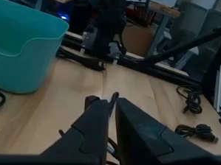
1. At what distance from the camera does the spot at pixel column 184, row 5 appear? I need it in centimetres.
approx. 275.1 centimetres
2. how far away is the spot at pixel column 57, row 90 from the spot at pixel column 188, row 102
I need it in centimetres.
approx. 37.0 centimetres
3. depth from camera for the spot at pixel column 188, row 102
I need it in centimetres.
approx. 66.6 centimetres
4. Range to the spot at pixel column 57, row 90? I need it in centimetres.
approx. 47.7 centimetres
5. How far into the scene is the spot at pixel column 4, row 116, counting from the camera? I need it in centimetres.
approx. 35.0 centimetres
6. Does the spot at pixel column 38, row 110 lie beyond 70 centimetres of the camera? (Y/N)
N
